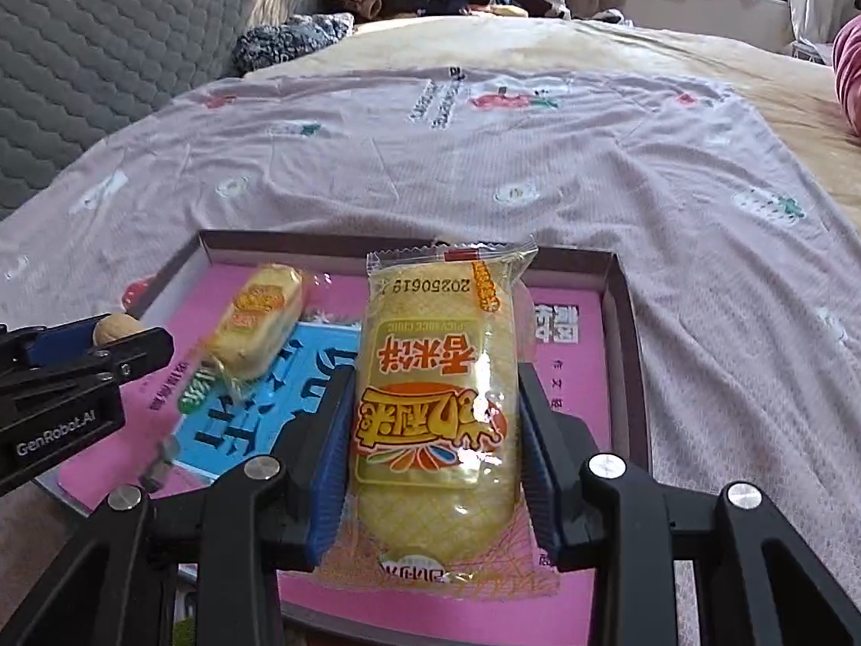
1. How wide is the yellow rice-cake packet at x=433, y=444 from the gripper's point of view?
3.6 centimetres.
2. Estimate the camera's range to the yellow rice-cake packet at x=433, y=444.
9.3 centimetres.
